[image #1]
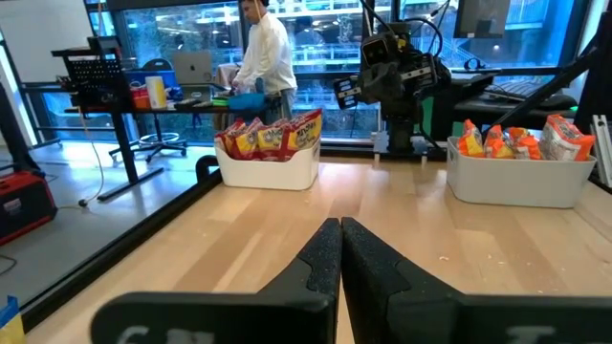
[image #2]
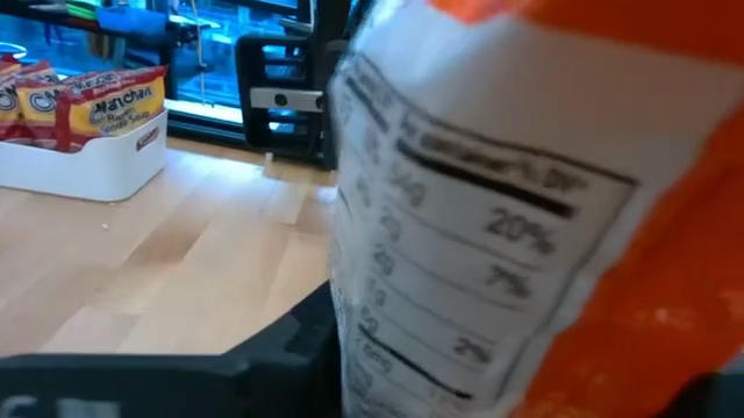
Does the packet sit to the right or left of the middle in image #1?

right

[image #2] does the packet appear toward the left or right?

left

